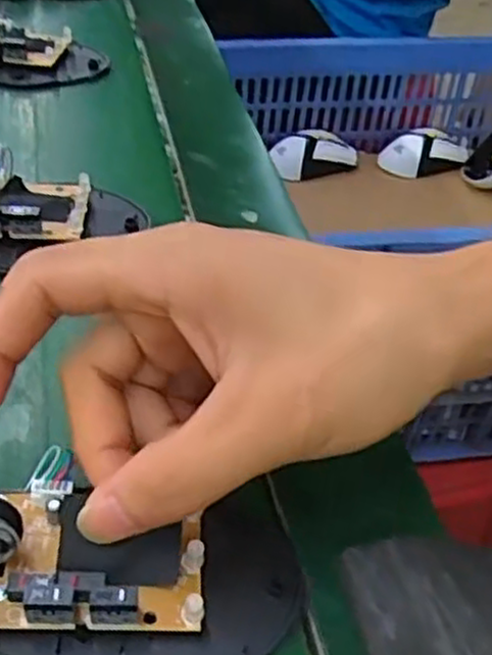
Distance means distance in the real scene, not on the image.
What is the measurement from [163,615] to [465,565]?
95 millimetres

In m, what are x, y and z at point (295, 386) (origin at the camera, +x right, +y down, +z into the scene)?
(0.013, 0.015, 0.199)

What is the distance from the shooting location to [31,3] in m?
0.569

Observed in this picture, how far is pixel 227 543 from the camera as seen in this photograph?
0.243 meters

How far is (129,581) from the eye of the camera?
212 millimetres

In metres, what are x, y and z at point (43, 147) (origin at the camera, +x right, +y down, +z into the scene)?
(-0.109, -0.097, 0.416)

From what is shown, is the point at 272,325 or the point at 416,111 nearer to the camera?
the point at 272,325

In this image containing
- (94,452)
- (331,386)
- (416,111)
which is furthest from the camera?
(416,111)

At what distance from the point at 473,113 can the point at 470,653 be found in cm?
92.0

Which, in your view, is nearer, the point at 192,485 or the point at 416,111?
the point at 192,485

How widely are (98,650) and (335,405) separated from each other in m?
0.093

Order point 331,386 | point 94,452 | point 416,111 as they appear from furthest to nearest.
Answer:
1. point 416,111
2. point 94,452
3. point 331,386

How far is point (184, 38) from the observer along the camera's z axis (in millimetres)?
534

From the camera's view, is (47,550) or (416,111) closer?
(47,550)

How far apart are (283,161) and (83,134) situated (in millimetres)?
532

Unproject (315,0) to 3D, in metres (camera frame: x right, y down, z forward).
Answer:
(0.089, -0.417, 1.010)

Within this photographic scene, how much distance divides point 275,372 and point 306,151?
0.775m

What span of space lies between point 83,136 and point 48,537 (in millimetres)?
267

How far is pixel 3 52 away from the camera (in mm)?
476

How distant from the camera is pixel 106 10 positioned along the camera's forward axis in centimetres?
57.7

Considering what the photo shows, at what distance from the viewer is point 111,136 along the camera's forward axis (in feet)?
1.416

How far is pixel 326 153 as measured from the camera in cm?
94.0

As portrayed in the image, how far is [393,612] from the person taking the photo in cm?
20.8
